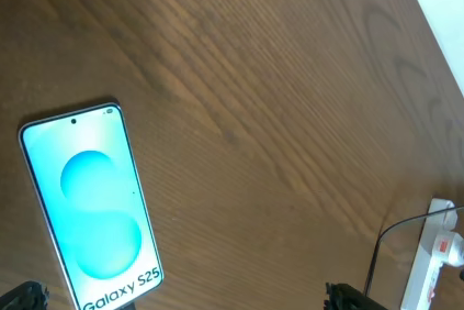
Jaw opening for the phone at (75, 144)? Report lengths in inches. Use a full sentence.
The true width of the phone at (75, 144) is 2.7 inches.
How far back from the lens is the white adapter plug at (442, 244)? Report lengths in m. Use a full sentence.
The white adapter plug at (442, 244) has a depth from the camera of 0.566 meters.
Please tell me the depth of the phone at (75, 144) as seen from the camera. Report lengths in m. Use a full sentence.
The phone at (75, 144) sits 0.230 meters from the camera.
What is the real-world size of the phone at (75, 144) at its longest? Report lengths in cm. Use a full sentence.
Measured along its longest side, the phone at (75, 144) is about 14.3 centimeters.
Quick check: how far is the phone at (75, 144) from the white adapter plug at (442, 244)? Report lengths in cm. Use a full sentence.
The vector from the phone at (75, 144) to the white adapter plug at (442, 244) has a length of 60.3 centimeters.
